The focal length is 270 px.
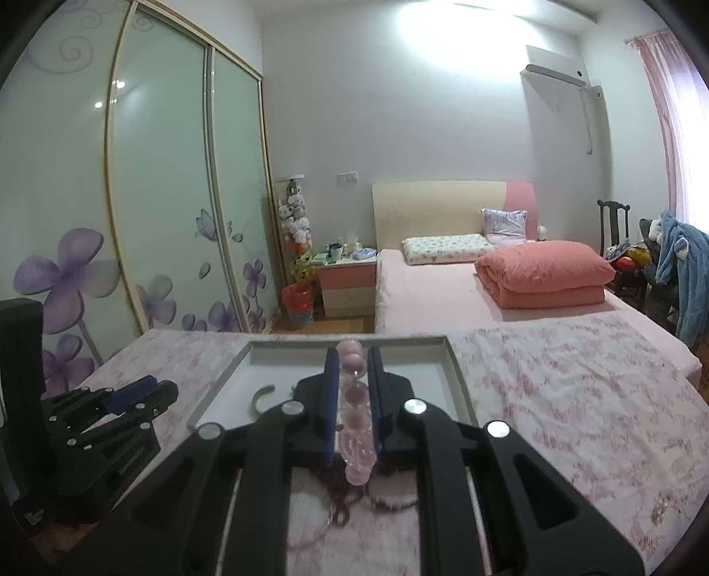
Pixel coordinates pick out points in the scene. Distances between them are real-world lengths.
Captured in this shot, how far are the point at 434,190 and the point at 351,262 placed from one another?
92.9cm

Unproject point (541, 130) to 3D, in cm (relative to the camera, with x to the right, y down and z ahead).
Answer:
(176.9, -149.8, 177.3)

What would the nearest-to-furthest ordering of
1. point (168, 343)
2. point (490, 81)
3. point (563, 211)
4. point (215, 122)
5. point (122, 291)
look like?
point (168, 343)
point (122, 291)
point (215, 122)
point (490, 81)
point (563, 211)

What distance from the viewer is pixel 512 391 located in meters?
0.297

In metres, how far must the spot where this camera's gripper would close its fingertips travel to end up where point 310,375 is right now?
0.289

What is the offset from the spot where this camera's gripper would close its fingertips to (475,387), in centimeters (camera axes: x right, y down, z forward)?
(16.4, 9.6, 19.7)

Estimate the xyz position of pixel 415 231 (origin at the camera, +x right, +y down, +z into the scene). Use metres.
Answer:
(0.521, -0.480, 2.195)

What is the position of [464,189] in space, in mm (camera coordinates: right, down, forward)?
(933, -840, 2041)

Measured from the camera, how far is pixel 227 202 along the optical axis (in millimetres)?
1592

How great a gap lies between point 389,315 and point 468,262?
0.888 metres

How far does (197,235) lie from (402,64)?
2183 mm

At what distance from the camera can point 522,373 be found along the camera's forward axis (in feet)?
1.069

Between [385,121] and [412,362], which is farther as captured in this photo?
[385,121]

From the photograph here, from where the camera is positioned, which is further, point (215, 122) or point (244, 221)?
point (244, 221)

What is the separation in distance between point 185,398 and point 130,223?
0.937 metres

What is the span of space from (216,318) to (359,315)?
1.143 metres

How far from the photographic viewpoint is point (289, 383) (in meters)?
0.378

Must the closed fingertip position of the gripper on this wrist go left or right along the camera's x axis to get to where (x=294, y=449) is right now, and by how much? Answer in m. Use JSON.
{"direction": "left", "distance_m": 0.017}

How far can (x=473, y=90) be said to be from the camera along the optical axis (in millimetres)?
1764

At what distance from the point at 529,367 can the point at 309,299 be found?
6.304 feet

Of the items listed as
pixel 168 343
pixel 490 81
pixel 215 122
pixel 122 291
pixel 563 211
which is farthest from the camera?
pixel 563 211

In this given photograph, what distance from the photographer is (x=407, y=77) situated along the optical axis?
1810mm

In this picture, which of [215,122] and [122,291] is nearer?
[122,291]

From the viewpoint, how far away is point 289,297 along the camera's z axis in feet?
6.974

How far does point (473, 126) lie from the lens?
1.886 meters

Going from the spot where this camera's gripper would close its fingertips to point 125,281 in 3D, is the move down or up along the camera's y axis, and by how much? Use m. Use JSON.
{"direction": "up", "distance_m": 0.067}

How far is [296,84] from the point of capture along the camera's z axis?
1919 millimetres
